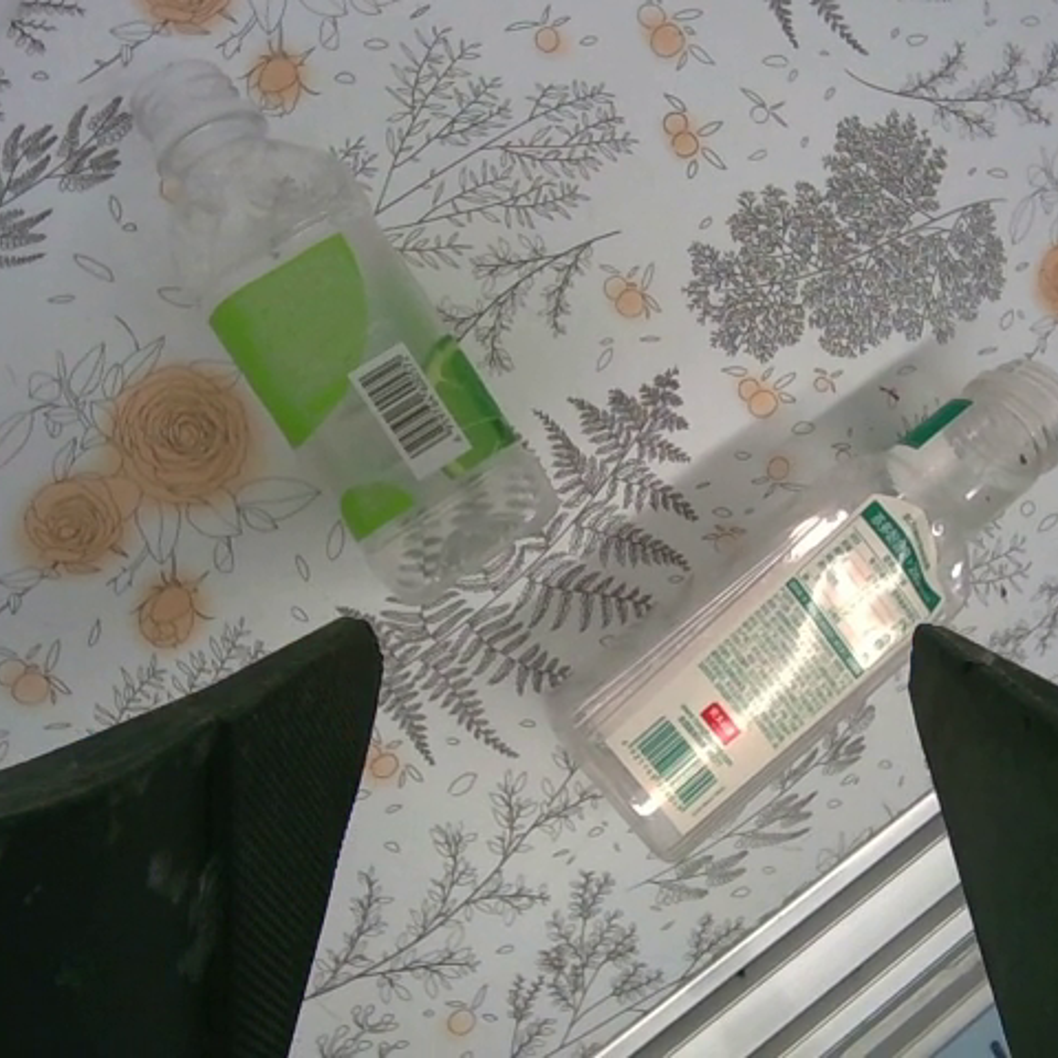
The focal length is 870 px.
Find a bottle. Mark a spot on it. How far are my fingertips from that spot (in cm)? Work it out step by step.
Where the fingertips would meet: pixel (640, 639), depth: about 14.9 cm
Bottle: pixel (320, 314), depth: about 22.6 cm
Ahead = object depth - fingertip depth = 22.6 - 14.9 = 7.7 cm
Right of the fingertips: about -8.3 cm
Down from the fingertips: about -7.6 cm
Straight-line distance = sqrt(ahead^2 + right^2 + down^2) = sqrt(7.7^2 + (-8.3)^2 + (-7.6)^2) = 13.6 cm
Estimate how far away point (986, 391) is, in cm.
29.1
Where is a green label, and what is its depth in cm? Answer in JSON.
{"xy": [889, 530], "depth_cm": 25.8}
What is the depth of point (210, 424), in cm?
27.4
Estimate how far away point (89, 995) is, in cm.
7.5
